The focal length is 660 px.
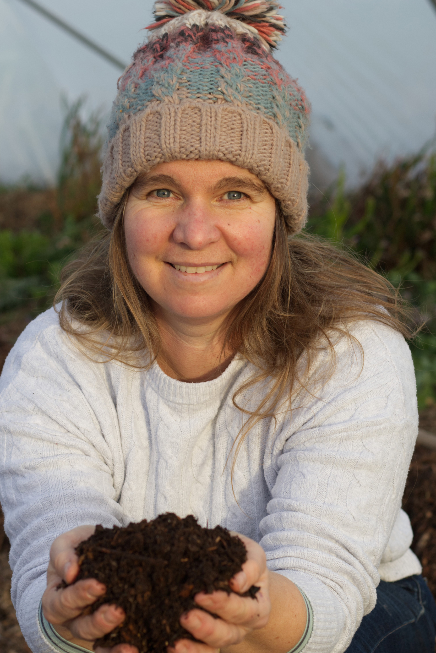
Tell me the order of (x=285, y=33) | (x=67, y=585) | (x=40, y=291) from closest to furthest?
(x=67, y=585) < (x=285, y=33) < (x=40, y=291)

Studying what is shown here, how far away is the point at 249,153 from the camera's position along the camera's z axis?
1.58 meters

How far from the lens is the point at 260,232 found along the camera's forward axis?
167 cm

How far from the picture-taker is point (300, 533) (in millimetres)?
1470

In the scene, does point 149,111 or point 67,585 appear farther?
point 149,111

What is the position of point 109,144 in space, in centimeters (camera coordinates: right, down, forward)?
(-30, -49, 177)

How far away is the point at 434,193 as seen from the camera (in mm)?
4598

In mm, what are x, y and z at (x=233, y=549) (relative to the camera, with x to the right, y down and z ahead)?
(28, 402, 1191)

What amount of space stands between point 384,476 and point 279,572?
36 centimetres

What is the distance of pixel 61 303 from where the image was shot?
2016mm

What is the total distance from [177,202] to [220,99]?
0.27 m

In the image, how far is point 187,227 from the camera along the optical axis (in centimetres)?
158

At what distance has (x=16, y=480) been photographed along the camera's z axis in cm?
166

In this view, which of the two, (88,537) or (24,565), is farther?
(24,565)

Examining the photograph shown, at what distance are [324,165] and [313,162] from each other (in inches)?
6.2

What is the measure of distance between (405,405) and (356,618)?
20.2 inches

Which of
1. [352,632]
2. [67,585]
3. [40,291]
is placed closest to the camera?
[67,585]

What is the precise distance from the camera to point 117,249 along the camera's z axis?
1.85 m

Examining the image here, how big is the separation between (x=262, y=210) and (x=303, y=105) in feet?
1.07

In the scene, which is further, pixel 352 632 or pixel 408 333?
pixel 408 333

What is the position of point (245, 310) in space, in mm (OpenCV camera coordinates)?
(79, -46, 1858)

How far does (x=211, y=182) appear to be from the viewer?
1.60 metres

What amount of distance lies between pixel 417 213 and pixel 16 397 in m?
3.57
